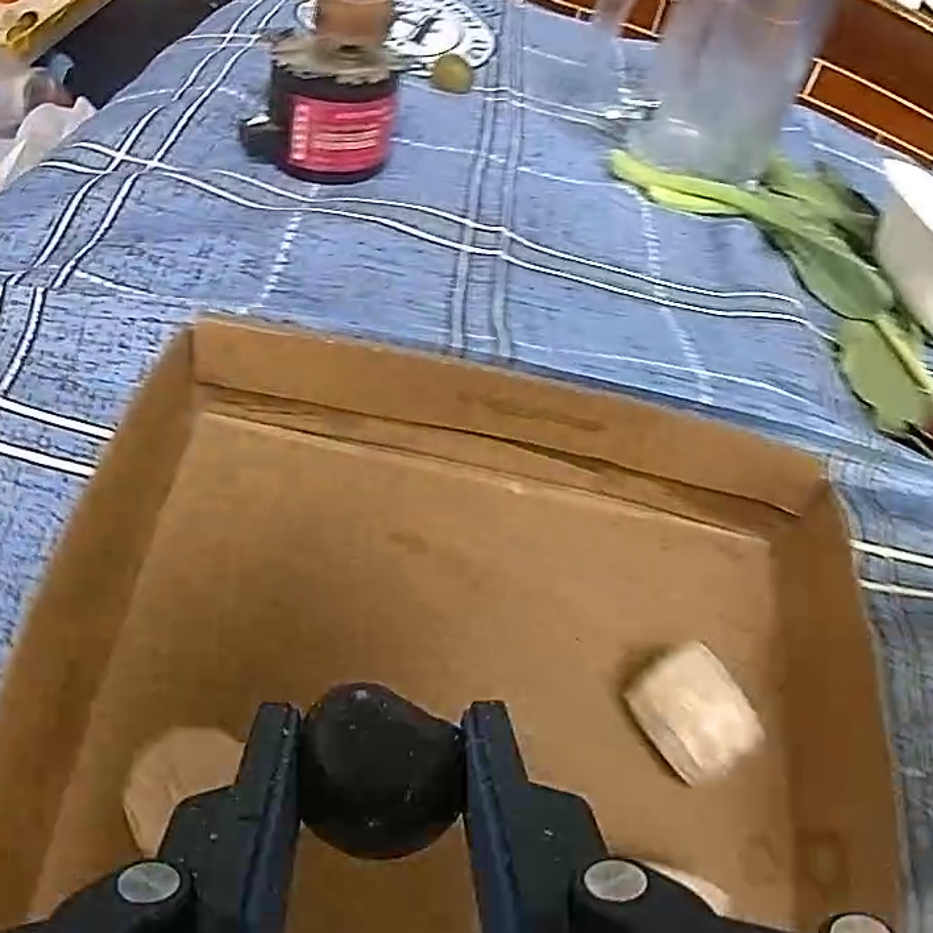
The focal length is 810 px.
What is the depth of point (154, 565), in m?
0.216
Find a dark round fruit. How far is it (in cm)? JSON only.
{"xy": [384, 787], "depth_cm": 11.1}
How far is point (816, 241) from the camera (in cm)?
35.0
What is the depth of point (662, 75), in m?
0.355
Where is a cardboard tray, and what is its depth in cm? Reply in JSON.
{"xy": [467, 444], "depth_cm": 24.4}
